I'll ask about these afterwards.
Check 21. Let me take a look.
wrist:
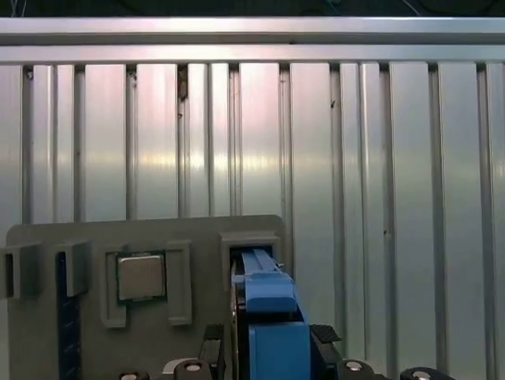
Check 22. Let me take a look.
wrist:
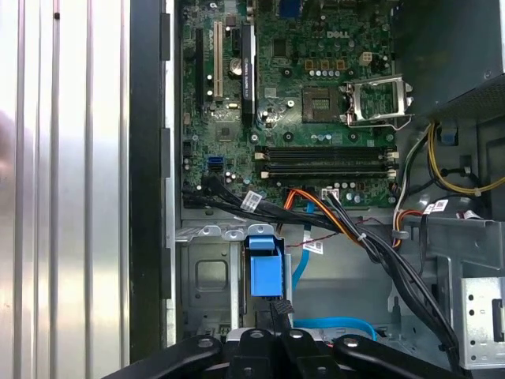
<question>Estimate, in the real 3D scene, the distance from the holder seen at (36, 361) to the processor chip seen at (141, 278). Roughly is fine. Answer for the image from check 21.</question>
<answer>about 4 inches</answer>
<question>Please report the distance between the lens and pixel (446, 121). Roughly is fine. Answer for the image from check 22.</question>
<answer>about 13 inches</answer>
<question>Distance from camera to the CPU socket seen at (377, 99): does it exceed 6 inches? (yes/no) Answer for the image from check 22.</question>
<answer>yes</answer>
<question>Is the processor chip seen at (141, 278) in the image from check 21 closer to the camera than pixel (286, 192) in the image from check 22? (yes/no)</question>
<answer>yes</answer>
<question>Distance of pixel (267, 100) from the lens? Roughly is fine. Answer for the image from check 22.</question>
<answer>about 14 inches</answer>
